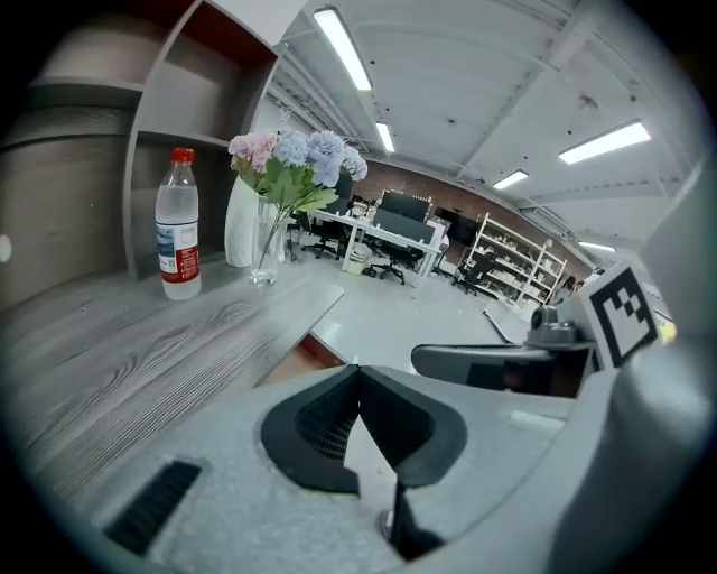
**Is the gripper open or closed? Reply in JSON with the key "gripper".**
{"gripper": "closed"}

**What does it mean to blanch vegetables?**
Boil briefly, then cool in ice water.

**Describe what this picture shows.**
A gripper is beside a wooden surface holding a bottle and a vase of flowers, with desks, office chairs and white shelves in the large room behind.

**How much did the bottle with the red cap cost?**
Can't tell from the photo.

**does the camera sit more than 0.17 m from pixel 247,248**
yep

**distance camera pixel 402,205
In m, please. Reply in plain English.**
It's roughly 2.072 m from the lens.

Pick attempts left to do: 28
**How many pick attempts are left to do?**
28 pick attempts

